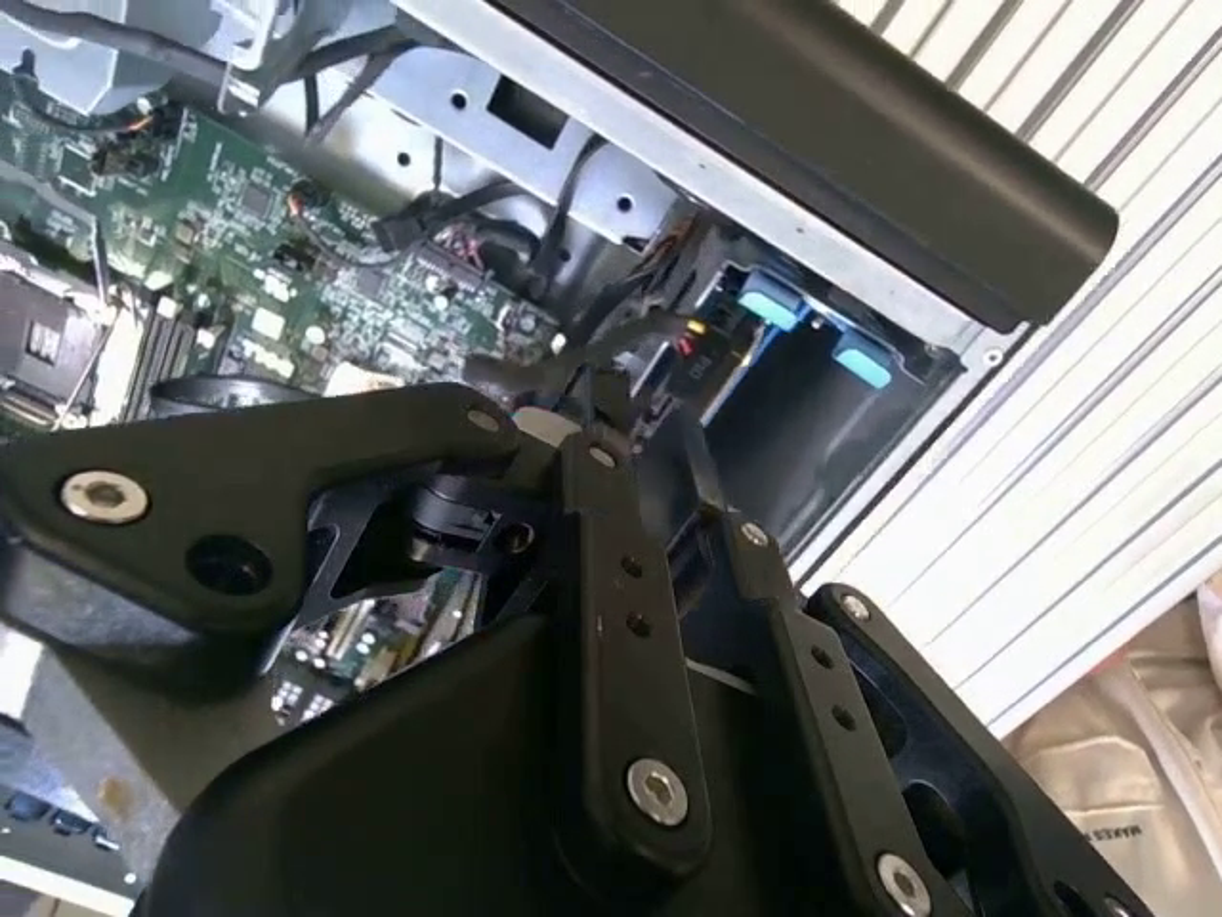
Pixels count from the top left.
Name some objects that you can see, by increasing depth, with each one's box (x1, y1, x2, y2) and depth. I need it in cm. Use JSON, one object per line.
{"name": "black cable", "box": [288, 27, 416, 82], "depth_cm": 21.7}
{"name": "black cable", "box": [529, 136, 605, 302], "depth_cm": 25.9}
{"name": "black cable", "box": [565, 271, 653, 348], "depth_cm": 27.1}
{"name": "black cable", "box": [372, 180, 525, 252], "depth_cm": 31.2}
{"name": "black cable", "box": [286, 191, 399, 269], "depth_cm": 31.7}
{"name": "black cable", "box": [470, 214, 540, 266], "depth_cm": 32.4}
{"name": "green circuit board", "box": [0, 75, 556, 392], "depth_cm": 33.7}
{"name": "beige plastic bag", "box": [1006, 588, 1222, 917], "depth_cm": 59.9}

